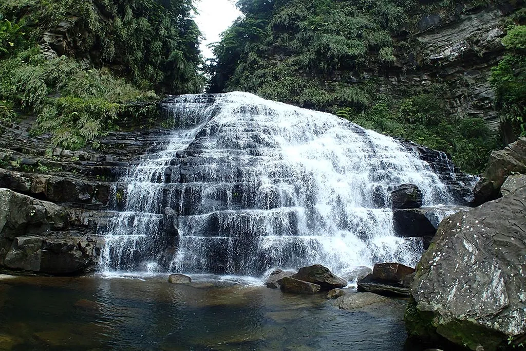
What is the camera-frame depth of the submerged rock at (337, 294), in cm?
745.7
